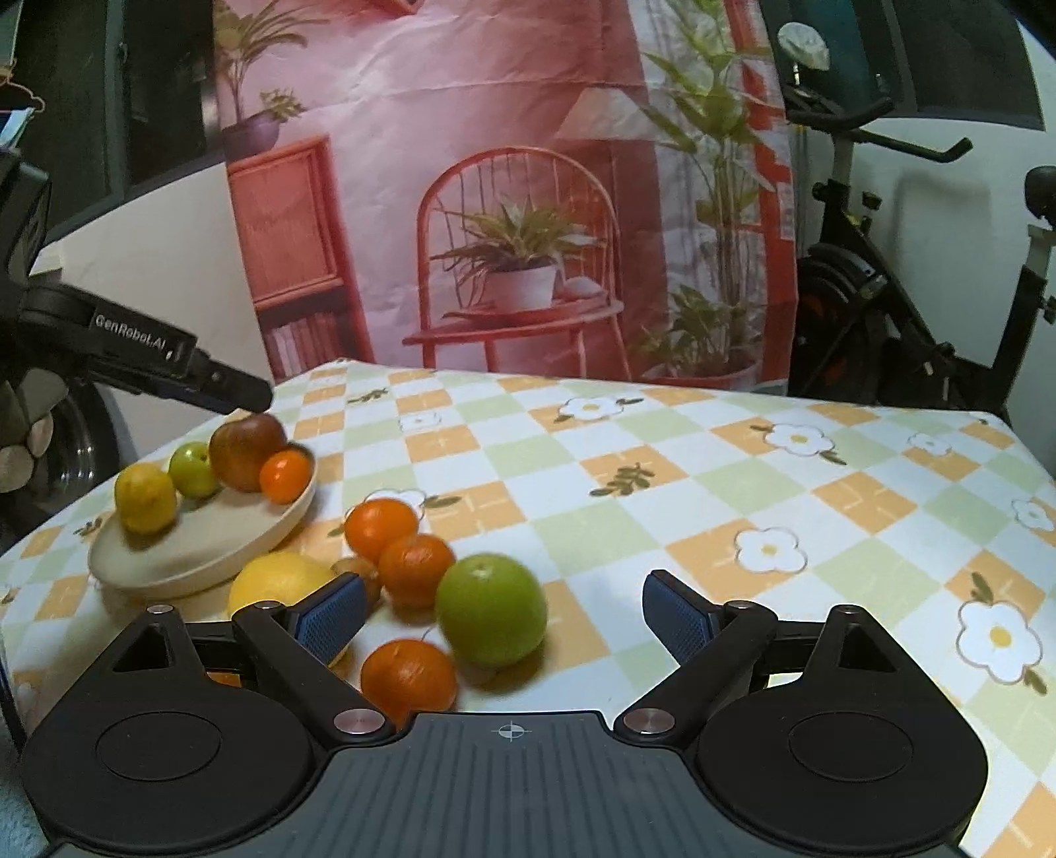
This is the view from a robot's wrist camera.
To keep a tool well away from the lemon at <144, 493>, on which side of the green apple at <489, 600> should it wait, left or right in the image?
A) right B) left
A
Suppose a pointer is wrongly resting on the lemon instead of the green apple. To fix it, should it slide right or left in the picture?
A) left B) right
B
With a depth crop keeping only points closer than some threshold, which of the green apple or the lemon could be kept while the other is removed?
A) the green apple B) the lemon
A
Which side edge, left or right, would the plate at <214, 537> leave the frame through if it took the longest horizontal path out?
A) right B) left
A
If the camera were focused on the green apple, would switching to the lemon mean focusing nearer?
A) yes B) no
B
